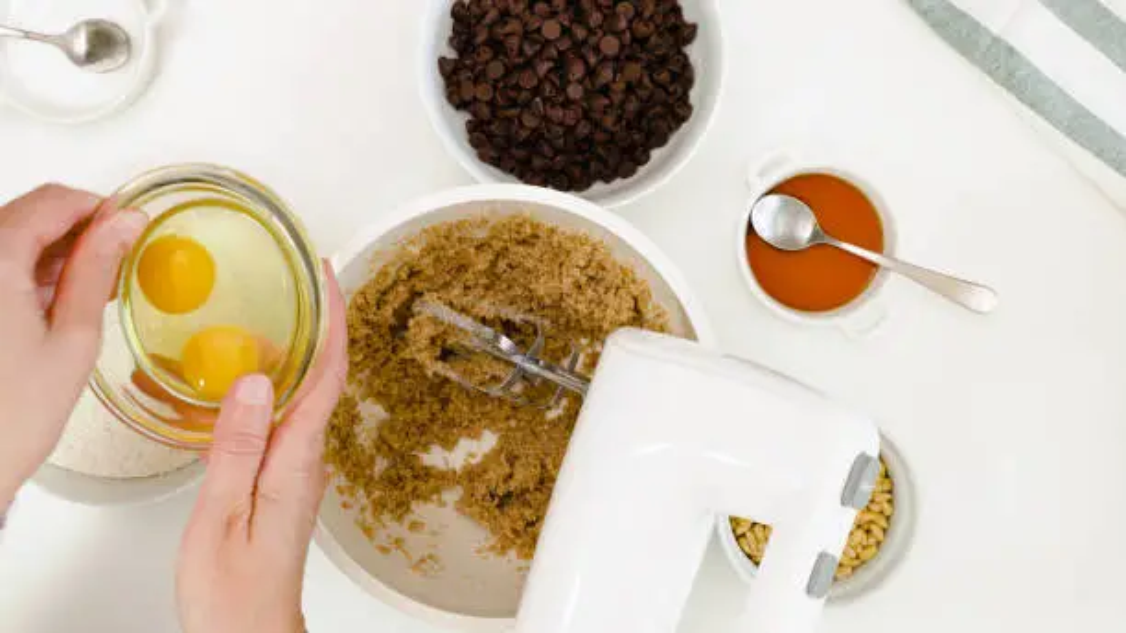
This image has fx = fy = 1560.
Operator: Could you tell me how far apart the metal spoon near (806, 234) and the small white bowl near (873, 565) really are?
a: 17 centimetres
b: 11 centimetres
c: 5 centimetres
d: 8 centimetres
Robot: a
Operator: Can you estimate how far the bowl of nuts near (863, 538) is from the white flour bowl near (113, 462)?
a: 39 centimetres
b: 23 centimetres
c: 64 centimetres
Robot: a
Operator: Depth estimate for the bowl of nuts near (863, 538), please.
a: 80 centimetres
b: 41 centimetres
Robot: a
